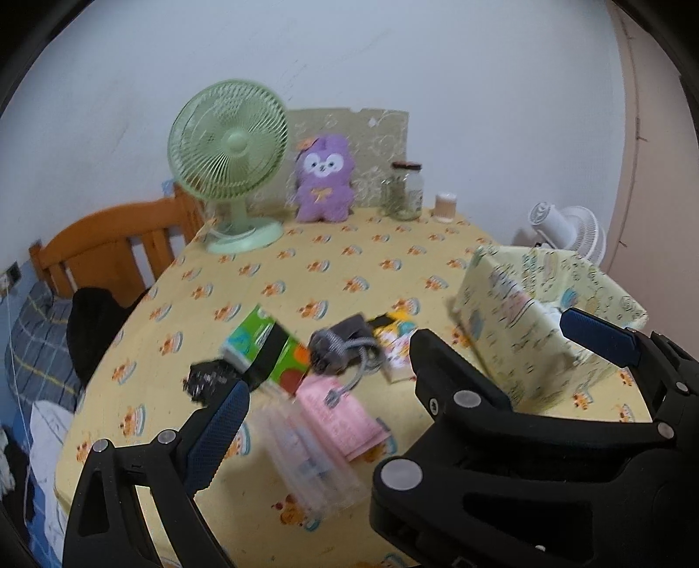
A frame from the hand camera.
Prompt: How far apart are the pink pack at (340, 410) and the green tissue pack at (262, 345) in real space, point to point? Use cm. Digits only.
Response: 8.5

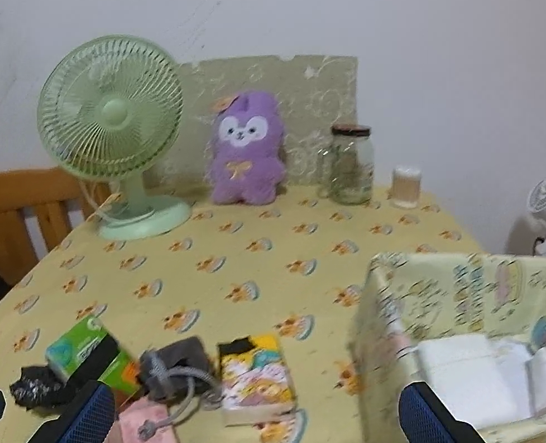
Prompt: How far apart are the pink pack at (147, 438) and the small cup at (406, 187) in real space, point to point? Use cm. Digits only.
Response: 56.6

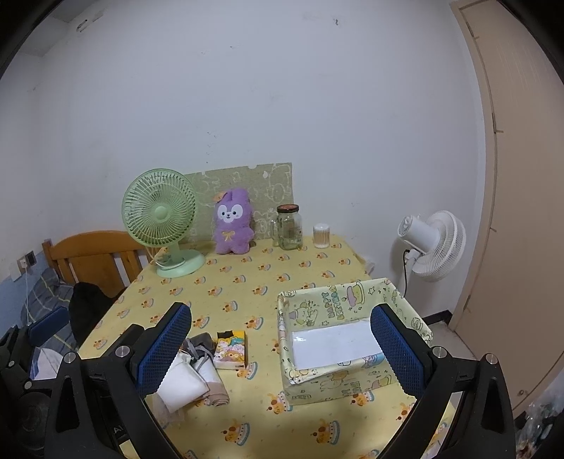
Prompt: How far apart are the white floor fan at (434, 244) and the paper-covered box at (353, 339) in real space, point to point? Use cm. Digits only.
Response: 56.9

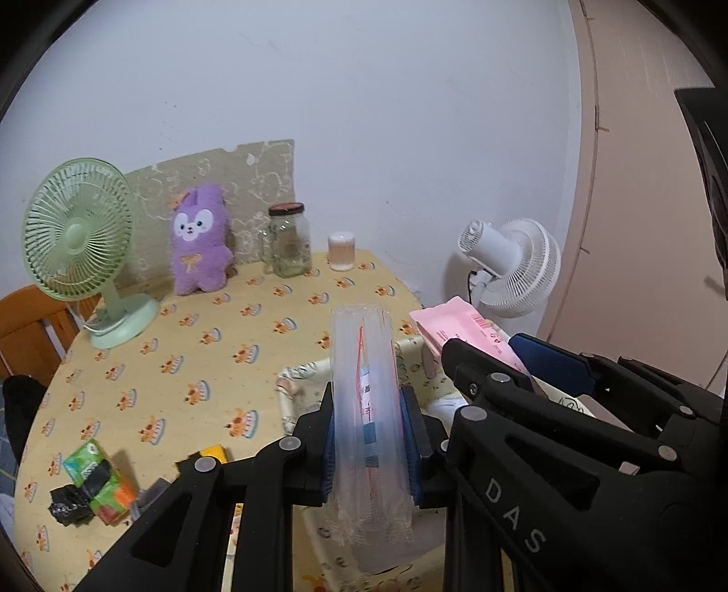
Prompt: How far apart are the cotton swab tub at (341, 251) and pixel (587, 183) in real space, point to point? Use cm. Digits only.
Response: 98.7

